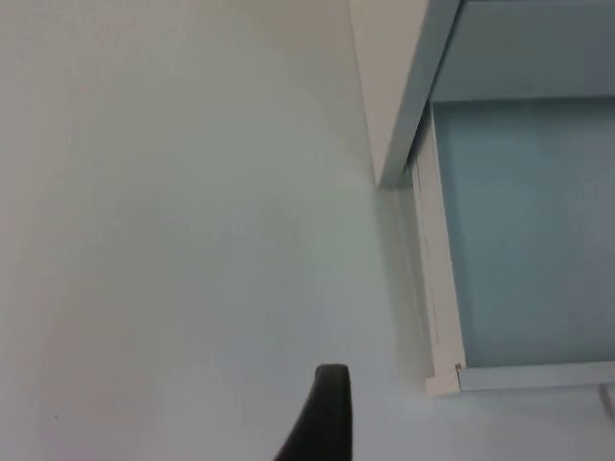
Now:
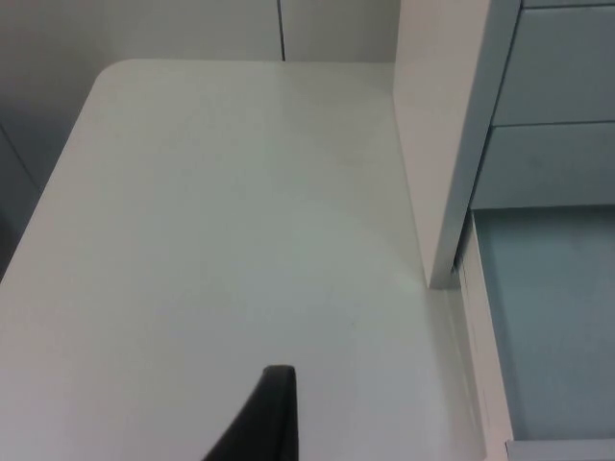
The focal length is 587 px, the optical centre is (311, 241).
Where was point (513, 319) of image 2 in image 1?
[468, 222]
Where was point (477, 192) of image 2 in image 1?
[439, 82]
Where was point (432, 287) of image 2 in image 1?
[382, 187]
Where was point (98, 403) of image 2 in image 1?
[2, 325]
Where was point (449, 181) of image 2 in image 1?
[407, 67]
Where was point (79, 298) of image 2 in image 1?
out of view
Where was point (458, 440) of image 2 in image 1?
[404, 353]
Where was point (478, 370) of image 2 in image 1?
[427, 279]
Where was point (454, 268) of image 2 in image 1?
[406, 166]
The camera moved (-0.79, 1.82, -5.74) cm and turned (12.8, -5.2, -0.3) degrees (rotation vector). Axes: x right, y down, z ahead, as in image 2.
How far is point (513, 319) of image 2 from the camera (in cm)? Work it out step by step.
In image 1: (468, 222)
Lens distortion: small
With the camera's turn undone = (468, 222) rotated by (-12.8, 5.2, 0.3) degrees = (530, 357)
Disparity in y = 357 - 319 = 38 px
Pixels from centre = 357 - 241 = 116 px
Depth = (focal length * move down - pixels from centre * move ahead) / disparity = (587 * 1.82 - 116 * (-5.74)) / 38 = (1068.34 - (-665.84)) / 38 = 1734.18 / 38 = 45.6 cm
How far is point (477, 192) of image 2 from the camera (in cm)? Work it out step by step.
In image 1: (439, 82)
Lens distortion: small
With the camera's turn undone = (439, 82) rotated by (-12.8, 5.2, 0.3) degrees = (491, 216)
Disparity in y = 216 - 192 = 24 px
Pixels from centre = 216 - 241 = -25 px
Depth = (focal length * move down - pixels from centre * move ahead) / disparity = (587 * 1.82 - (-25) * (-5.74)) / 24 = (1068.34 - 143.5) / 24 = 924.84 / 24 = 38.5 cm
